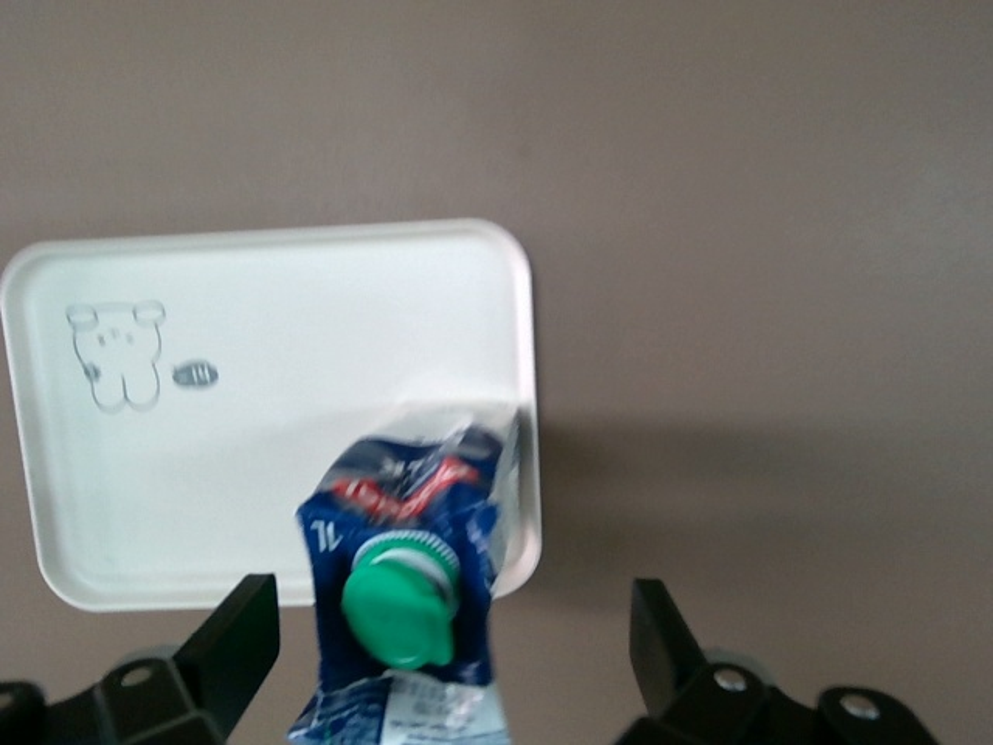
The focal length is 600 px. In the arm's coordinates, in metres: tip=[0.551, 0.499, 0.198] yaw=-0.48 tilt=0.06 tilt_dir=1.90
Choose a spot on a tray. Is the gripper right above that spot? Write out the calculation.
Tray: at (266, 404)
Spot straight below the gripper: (463, 582)
Error right in the image ≈ -0.137 m
Error up in the image ≈ 0.030 m
Image right, in the arm's axes = (cos(yaw), sin(yaw)) = (cos(-0.48), sin(-0.48)) = (0.887, -0.462)
Image up, in the arm's axes = (-sin(yaw), cos(yaw)) = (0.462, 0.887)
Move = error right × image right + error up × image up = -0.137 × (0.887, -0.462) + 0.030 × (0.462, 0.887) = (-0.108, 0.090) m
Goal = tip + move = (0.551, 0.499) + (-0.108, 0.090) = (0.443, 0.589) m
Distance to move = √((-0.108)² + 0.090²) = 0.141 m
Lined up (within 0.02 m)? 0.141 ≥ 0.02, so no
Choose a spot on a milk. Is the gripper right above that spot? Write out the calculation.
Milk: at (408, 596)
Spot straight below the gripper: (463, 582)
Error right in the image ≈ -0.013 m
Error up in the image ≈ 0.000 m
Image right, in the arm's axes = (cos(yaw), sin(yaw)) = (cos(-0.48), sin(-0.48)) = (0.887, -0.462)
Image up, in the arm's axes = (-sin(yaw), cos(yaw)) = (0.462, 0.887)
Move = error right × image right + error up × image up = -0.013 × (0.887, -0.462) + 0.000 × (0.462, 0.887) = (-0.012, 0.006) m
Goal = tip + move = (0.551, 0.499) + (-0.012, 0.006) = (0.539, 0.505) m
Distance to move = √((-0.012)² + 0.006²) = 0.013 m
Lined up (within 0.02 m)? 0.013 < 0.02, so yes
